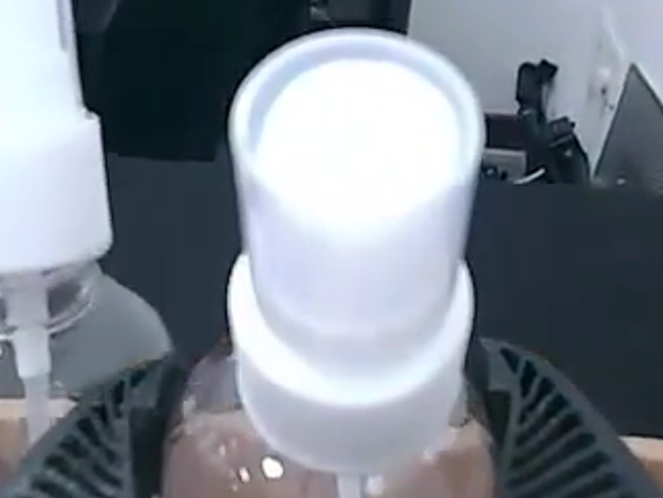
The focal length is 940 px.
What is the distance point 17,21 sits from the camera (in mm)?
114

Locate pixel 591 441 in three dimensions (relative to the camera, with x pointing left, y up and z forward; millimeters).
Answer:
(-29, -21, 105)

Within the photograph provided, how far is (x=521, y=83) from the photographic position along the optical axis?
1409 mm

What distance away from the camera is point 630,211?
30.2cm

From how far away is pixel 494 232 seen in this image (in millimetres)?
288

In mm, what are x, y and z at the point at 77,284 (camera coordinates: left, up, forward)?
(34, -5, 128)

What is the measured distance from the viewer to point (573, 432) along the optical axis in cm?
10.5

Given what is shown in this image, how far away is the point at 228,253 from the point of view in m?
0.273

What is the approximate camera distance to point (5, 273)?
0.120 metres

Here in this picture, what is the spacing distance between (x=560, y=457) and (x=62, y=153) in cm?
7.0

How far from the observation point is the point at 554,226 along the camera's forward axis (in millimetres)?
293

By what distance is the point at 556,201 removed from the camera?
0.992 ft

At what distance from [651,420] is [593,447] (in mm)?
149

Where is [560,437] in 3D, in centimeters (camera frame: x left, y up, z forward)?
(-2.6, -2.1, 10.6)

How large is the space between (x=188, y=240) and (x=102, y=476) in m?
0.176
